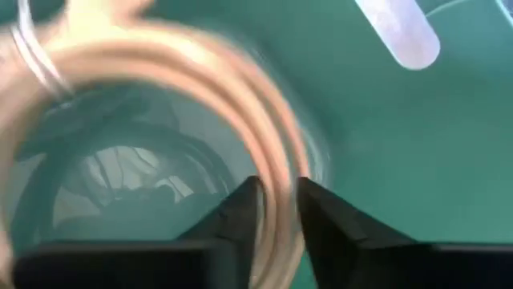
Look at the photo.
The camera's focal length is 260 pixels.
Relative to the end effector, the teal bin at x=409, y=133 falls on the right.
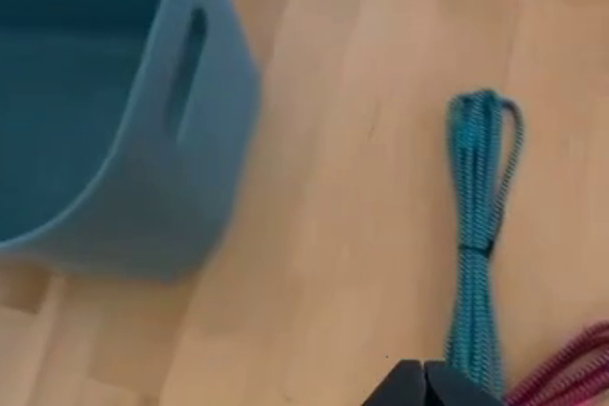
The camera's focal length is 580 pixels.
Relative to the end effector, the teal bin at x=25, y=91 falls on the left.
